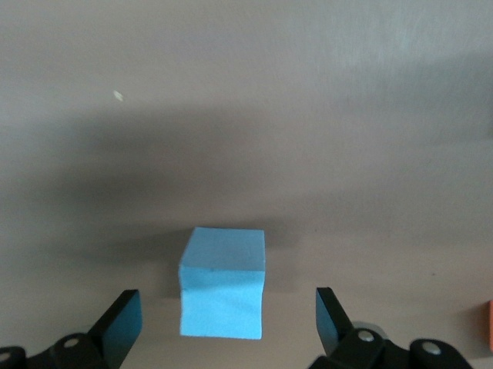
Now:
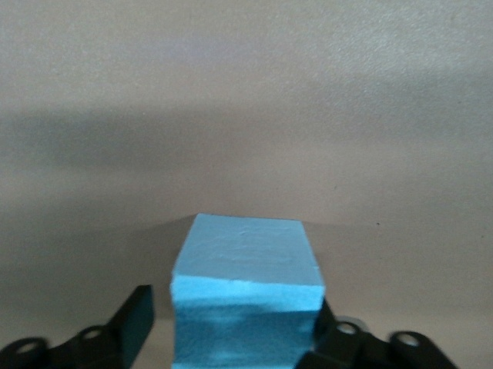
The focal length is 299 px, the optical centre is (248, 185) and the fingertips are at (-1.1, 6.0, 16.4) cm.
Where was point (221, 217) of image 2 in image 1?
[210, 229]
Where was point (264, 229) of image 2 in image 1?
[238, 237]
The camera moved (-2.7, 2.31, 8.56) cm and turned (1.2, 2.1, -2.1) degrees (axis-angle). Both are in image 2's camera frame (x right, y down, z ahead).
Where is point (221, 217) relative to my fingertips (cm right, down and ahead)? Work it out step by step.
Same point in image 1: (210, 229)
Lens distortion: small
Corrected for the turn = (210, 229) rotated by (-1.2, -2.1, 2.1) degrees = (197, 234)
Shift in x = 197 − 221 = -24 px
Pixels from centre = 197 − 248 = -51 px
Depth = (focal length × move right − pixels from centre × move ahead) / shift = (299 × (-2.7) − (-51) × 8.56) / (-24) = (-807.3 − (-436.56)) / (-24) = -370.74 / (-24) = 15.4 cm
Right of the camera = (x − centre x) × depth / focal length = (221 − 248) × 15.4 / 299 = -1.4 cm
Down from the camera = (y − centre y) × depth / focal length = (217 − 185) × 15.4 / 299 = 1.6 cm
From the fingertips = (right, down, depth) − fingertips = (-1.4, 1.6, 15.4) − (-1.1, 6.0, 16.4) = (-0.3, -4.4, -1.0) cm
Between the fingers? no
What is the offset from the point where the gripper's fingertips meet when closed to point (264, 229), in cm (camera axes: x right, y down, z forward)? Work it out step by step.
Same point in image 1: (238, 237)
Lens distortion: small
Corrected for the turn = (238, 237) rotated by (-1.2, -2.1, 2.1) degrees = (225, 243)
Shift in x = 225 − 264 = -39 px
Pixels from centre = 225 − 248 = -23 px
Depth = (focal length × move right − pixels from centre × move ahead) / shift = (299 × (-2.7) − (-23) × 8.56) / (-39) = (-807.3 − (-196.88)) / (-39) = -610.42 / (-39) = 15.7 cm
Right of the camera = (x − centre x) × depth / focal length = (264 − 248) × 15.7 / 299 = 0.8 cm
Down from the camera = (y − centre y) × depth / focal length = (229 − 185) × 15.7 / 299 = 2.3 cm
From the fingertips = (right, down, depth) − fingertips = (0.8, 2.3, 15.7) − (-1.1, 6.0, 16.4) = (1.9, -3.7, -0.7) cm
Between the fingers? no
